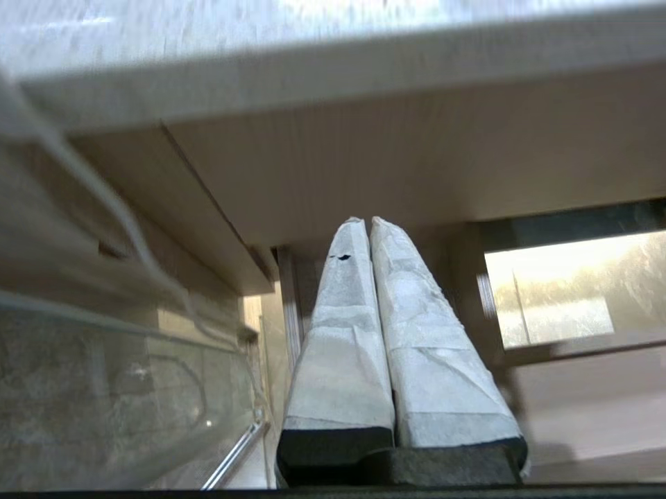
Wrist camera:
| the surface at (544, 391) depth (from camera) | 0.701 m. |
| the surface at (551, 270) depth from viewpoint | 0.986 m. |
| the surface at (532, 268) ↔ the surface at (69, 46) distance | 0.977 m. |
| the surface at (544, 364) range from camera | 0.702 m. |
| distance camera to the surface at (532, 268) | 0.992 m. |
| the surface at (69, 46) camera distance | 0.203 m. |
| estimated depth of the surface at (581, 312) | 0.979 m. |
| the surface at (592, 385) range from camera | 0.711 m. |
